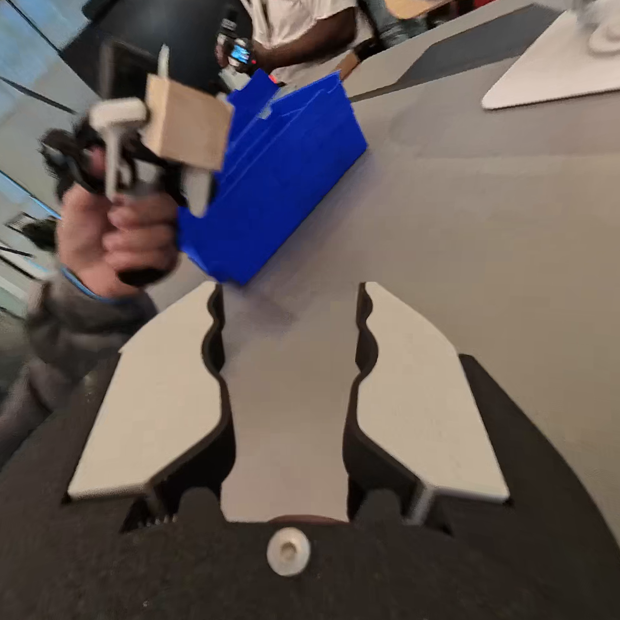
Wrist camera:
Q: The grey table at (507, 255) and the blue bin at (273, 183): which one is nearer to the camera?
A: The grey table.
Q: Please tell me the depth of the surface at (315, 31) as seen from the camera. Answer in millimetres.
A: Around 1101 millimetres.
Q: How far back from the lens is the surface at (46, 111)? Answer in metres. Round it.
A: Around 3.96 metres.
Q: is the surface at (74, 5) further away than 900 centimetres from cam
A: No.
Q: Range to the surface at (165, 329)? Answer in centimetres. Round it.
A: Around 10 centimetres.
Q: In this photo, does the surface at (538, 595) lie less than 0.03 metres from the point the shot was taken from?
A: No.
